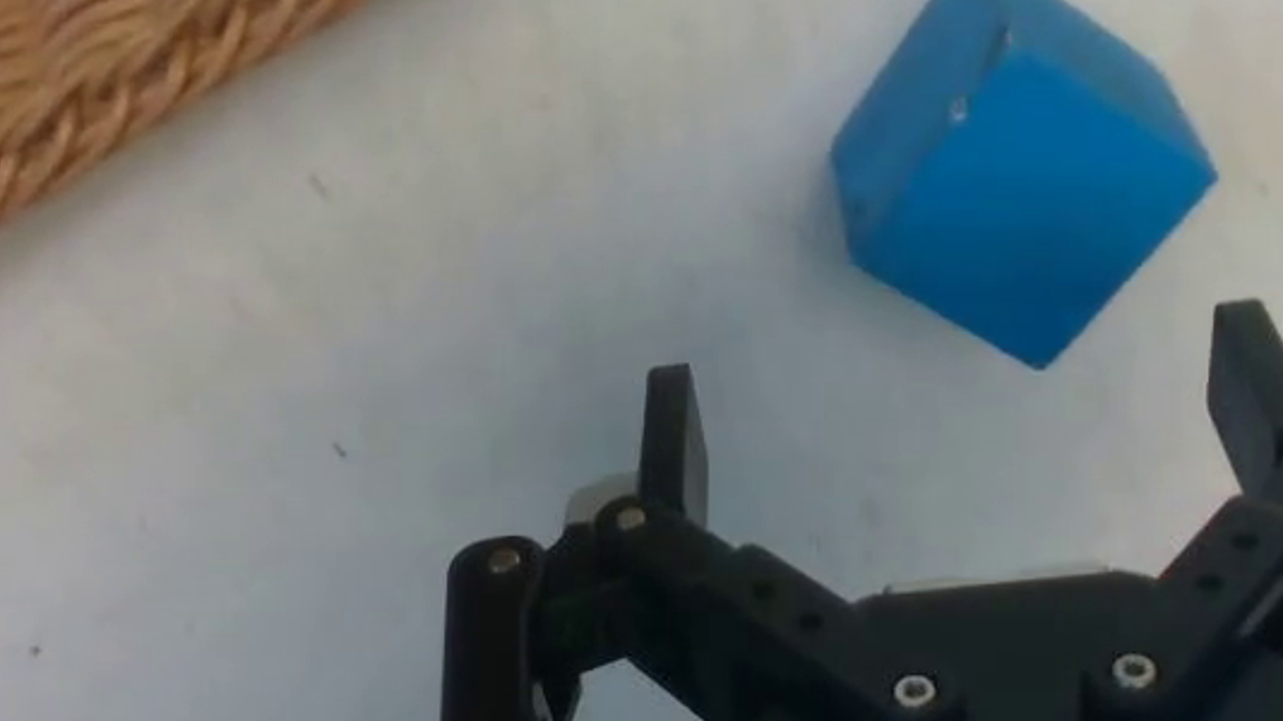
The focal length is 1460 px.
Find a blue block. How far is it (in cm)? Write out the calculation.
Location: (1017, 162)
Endpoints: (926, 304), (1110, 34)
Size in the image = √((1110 - 926)² + (304 - 34)²) = 327 px
Actual size ≈ 6.3 cm
Depth = focal length × actual size / size in the image = 1460 × 6.3 / 327 = 28.1 cm
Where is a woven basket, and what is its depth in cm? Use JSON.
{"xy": [92, 44], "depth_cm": 23.5}
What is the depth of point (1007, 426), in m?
0.360
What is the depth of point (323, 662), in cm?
40.5
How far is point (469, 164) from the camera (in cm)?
31.0
